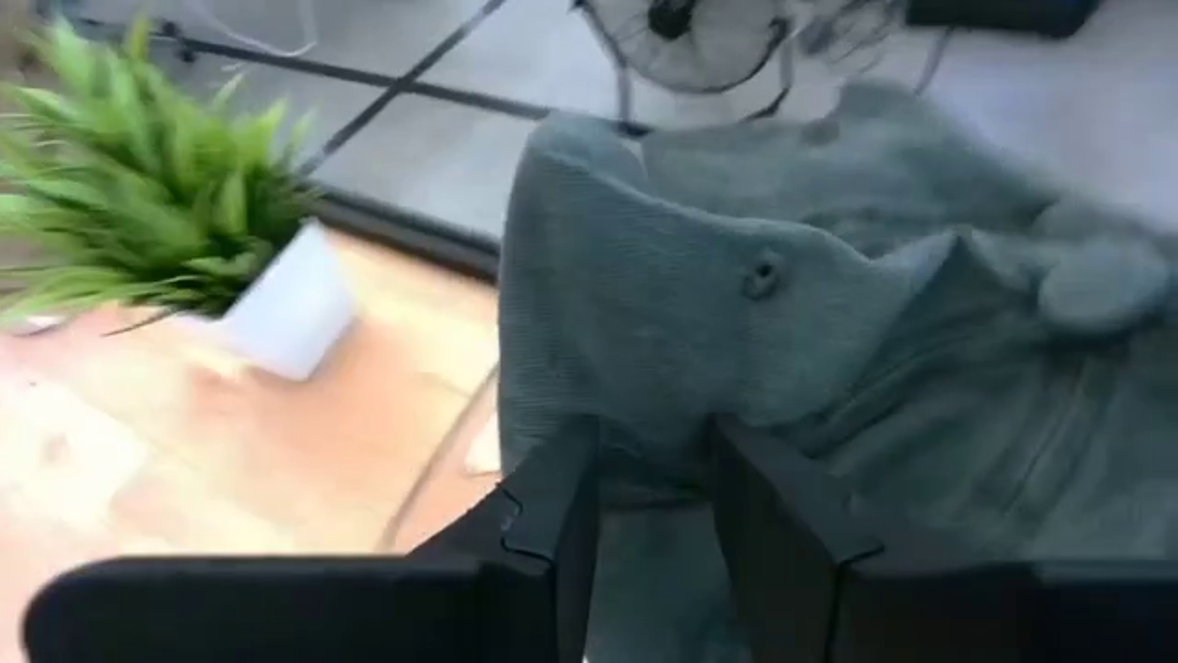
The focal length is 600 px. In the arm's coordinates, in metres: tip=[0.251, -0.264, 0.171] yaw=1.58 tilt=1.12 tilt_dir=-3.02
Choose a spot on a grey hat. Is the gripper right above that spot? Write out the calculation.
Grey hat: pixel (737, 315)
Going straight down, the gripper lands at: (649, 437)
Error right in the image ≈ 0.019 m
Error up in the image ≈ 0.017 m
Image right, in the arm's axes = (cos(yaw), sin(yaw)) = (cos(1.58), sin(1.58)) = (-0.009, 1.000)
Image up, in the arm's axes = (-sin(yaw), cos(yaw)) = (-1.000, -0.009)
Move = error right · image right + error up · image up = 0.019 · (-0.009, 1.000) + 0.017 · (-1.000, -0.009) = (-0.017, 0.019) m
New position = tip + move = (0.251, -0.264) + (-0.017, 0.019) = (0.234, -0.245) m
Distance to move = √((-0.017)² + 0.019²) = 0.025 m
Lined up (within 0.02 m)? 0.025 ≥ 0.02, so no
